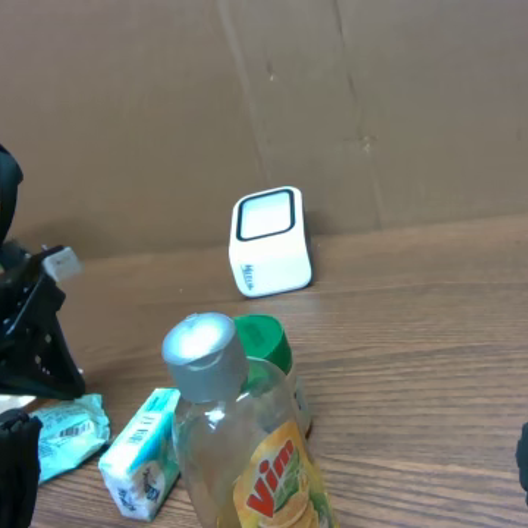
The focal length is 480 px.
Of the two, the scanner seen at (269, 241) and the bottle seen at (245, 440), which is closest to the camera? bottle
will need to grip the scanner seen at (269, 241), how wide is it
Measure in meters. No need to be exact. 0.09
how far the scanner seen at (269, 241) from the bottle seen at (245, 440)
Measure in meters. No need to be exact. 0.35
